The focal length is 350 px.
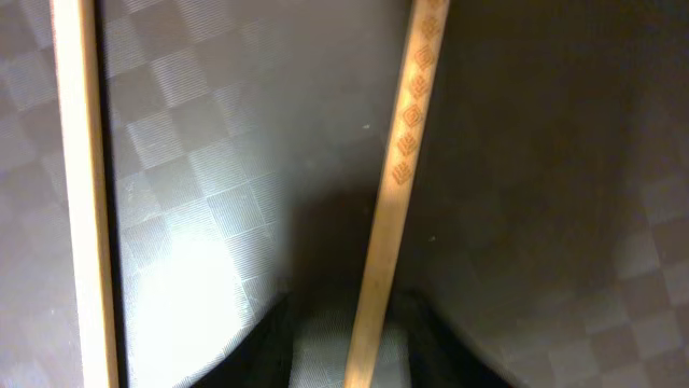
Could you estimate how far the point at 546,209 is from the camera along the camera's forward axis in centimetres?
9.7

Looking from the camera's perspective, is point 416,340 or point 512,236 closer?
point 416,340

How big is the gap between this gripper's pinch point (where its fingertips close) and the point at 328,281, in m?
0.01

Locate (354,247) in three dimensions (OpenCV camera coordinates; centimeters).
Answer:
(0.4, 1.5, 9.7)

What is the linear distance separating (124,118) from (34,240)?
0.04 meters

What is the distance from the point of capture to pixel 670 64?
9.4 centimetres

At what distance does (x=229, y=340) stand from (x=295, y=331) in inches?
0.75

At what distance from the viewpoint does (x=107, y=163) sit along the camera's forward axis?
9.3 cm

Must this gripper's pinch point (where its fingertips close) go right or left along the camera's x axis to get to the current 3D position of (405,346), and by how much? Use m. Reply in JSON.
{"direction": "right", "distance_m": 0.019}

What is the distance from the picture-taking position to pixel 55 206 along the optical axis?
0.09 meters

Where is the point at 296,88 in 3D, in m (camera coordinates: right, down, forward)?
(-0.012, -0.027, 0.092)

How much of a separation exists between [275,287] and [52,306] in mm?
63

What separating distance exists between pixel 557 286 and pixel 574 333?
16 millimetres

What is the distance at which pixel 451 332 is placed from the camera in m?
0.07

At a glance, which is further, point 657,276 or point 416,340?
point 657,276

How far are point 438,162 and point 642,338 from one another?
0.08 metres

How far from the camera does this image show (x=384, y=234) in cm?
9.1

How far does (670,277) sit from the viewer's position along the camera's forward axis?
0.328ft

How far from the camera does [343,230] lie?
9.6 cm

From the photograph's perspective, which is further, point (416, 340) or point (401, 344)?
point (401, 344)

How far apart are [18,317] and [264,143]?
0.278 feet

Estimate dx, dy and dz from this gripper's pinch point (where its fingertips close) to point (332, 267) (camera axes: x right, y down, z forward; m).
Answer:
(-0.002, -0.014, 0.003)

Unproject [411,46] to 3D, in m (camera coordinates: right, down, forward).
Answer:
(0.017, -0.036, 0.086)

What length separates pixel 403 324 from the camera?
9.5cm
